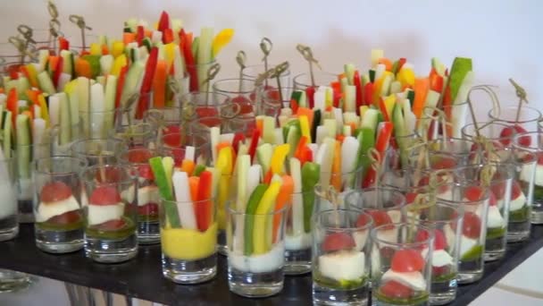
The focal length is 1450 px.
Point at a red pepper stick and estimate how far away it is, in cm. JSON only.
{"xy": [146, 83], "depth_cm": 117.3}
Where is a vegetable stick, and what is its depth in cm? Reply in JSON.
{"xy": [184, 199], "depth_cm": 97.9}
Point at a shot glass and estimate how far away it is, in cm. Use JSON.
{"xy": [522, 186], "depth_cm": 105.7}
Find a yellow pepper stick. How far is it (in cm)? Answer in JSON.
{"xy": [264, 218], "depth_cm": 96.0}
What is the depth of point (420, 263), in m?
0.932
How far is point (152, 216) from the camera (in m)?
1.051
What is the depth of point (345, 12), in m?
1.331
